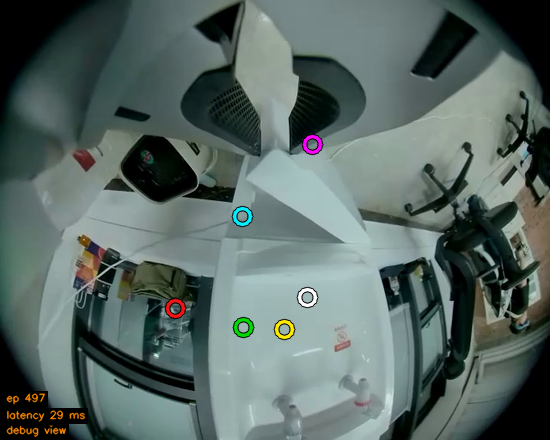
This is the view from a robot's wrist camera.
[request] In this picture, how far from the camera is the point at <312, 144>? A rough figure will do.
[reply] It's roughly 3 inches from the lens.
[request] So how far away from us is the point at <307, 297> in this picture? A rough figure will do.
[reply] That's 7 inches.
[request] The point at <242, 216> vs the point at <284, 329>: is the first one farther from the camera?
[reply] Yes.
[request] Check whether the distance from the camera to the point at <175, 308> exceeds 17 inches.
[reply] Yes.
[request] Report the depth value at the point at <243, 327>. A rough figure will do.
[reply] 5 inches.
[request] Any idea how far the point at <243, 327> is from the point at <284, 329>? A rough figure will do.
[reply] Looks like 2 inches.
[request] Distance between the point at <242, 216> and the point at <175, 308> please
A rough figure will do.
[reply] 33 inches or so.
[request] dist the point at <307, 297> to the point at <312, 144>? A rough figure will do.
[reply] The distance is about 8 inches.
